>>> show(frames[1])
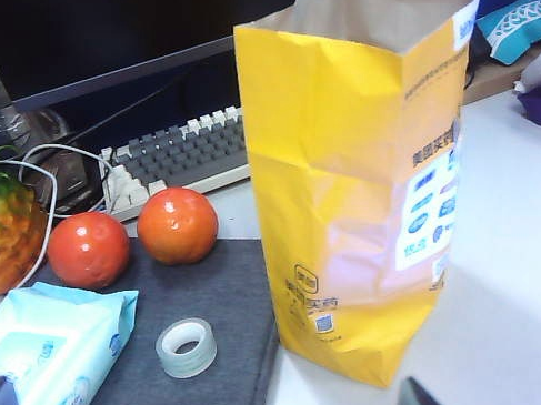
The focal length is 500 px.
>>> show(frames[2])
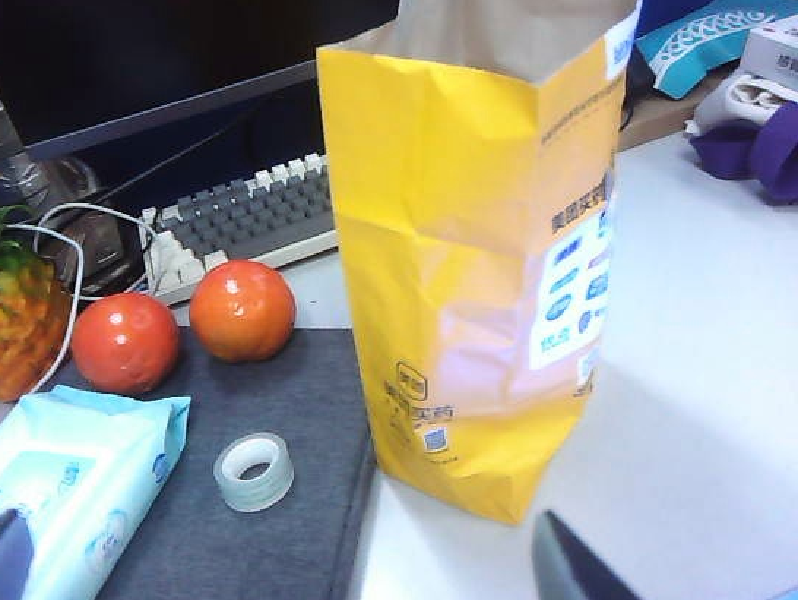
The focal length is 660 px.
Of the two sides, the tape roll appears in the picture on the left.
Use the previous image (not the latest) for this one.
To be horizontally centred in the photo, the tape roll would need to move right.
